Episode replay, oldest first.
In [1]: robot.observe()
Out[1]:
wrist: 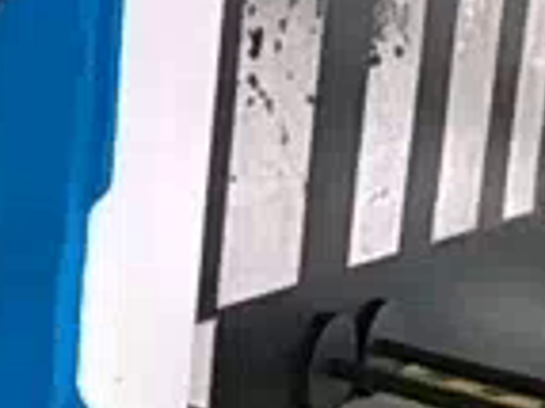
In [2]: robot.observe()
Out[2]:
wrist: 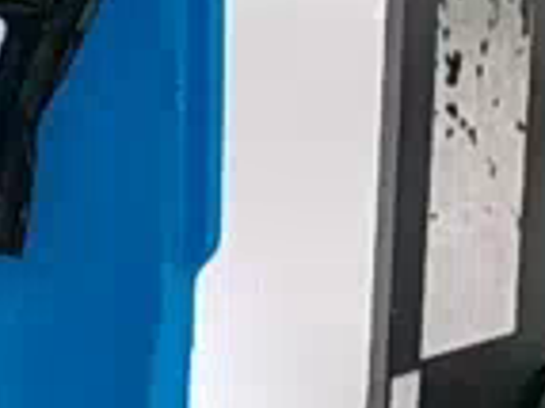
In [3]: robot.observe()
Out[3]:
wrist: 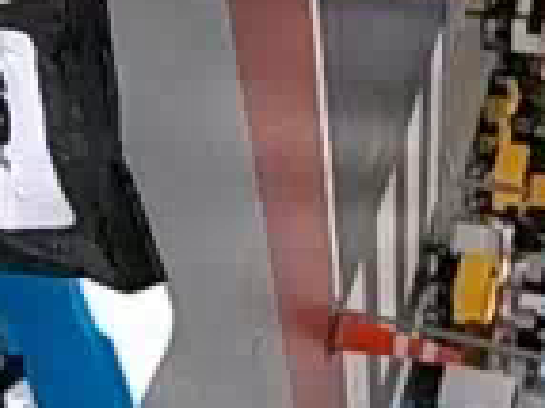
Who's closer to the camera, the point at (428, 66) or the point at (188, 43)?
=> The point at (188, 43).
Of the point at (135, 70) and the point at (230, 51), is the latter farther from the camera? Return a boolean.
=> True
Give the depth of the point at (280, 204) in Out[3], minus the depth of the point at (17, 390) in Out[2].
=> 3.56 meters.
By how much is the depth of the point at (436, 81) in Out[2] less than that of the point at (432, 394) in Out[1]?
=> 0.56 meters.
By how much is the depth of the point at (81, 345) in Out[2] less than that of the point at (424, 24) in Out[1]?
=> 2.62 meters.
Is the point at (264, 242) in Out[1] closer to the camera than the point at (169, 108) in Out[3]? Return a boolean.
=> True
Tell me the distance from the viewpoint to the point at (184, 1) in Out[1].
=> 0.44 meters.
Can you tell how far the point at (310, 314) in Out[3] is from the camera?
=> 4.57 meters.
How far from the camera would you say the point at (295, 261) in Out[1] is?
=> 2.30 meters.
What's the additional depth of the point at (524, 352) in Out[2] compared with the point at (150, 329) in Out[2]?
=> 2.00 meters.
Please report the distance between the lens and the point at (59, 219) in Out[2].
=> 0.25 meters.
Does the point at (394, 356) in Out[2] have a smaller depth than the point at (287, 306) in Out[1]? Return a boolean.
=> True
